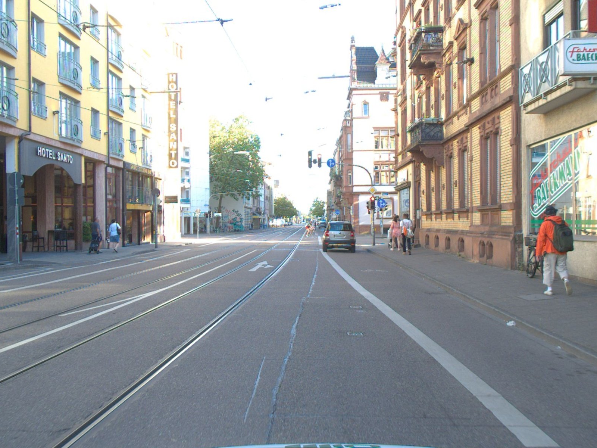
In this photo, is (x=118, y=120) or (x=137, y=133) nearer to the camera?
(x=118, y=120)

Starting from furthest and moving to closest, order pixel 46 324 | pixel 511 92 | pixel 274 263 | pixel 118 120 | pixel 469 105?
pixel 118 120, pixel 274 263, pixel 469 105, pixel 511 92, pixel 46 324

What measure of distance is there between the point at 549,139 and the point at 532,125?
3.71 ft

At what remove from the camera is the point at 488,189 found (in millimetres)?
19906

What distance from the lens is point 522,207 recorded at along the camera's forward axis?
16656mm

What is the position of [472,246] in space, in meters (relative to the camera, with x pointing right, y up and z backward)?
(6.07, -0.76, -20.97)

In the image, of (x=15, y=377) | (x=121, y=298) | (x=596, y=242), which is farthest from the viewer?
(x=121, y=298)

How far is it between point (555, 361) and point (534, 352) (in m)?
0.51

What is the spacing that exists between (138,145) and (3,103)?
18.5 metres

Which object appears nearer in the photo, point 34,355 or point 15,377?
point 15,377

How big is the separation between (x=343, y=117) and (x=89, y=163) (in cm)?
4435

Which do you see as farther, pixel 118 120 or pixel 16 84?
pixel 118 120

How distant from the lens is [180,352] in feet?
26.5

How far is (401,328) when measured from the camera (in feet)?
30.5

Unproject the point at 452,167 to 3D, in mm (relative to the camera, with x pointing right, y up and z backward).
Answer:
(6571, 2287, -25637)

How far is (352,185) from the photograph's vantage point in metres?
74.7

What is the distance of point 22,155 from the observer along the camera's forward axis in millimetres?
25434

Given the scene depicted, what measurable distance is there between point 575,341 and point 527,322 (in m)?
1.58

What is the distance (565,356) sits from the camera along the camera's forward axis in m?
7.38

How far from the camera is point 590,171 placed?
1353 cm

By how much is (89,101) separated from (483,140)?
73.5ft

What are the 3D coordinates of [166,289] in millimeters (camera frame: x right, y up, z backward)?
(-3429, -1612, -15700)

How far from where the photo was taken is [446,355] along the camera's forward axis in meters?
7.40
